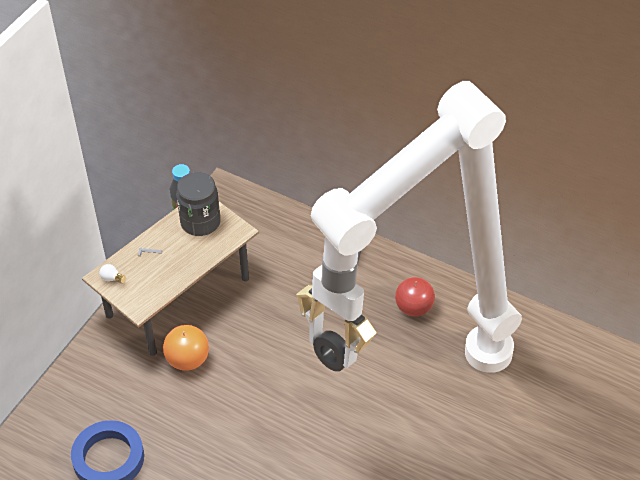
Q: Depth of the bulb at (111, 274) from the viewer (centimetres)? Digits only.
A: 215
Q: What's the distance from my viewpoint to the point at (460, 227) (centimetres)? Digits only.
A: 321
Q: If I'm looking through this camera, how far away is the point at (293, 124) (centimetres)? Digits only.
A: 345
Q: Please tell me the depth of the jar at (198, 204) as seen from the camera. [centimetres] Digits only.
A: 216
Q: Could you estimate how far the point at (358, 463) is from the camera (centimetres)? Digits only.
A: 208
